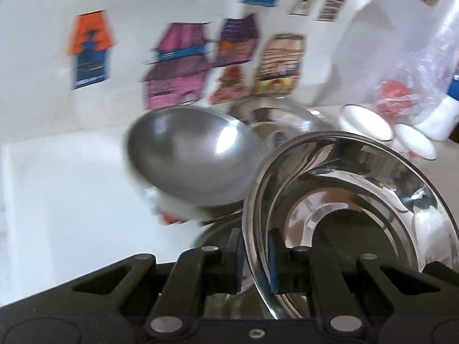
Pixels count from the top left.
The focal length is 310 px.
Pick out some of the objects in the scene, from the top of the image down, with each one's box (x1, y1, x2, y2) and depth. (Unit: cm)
1. white bowl: [339, 104, 394, 143], 45.5 cm
2. white bowl: [391, 124, 437, 160], 45.9 cm

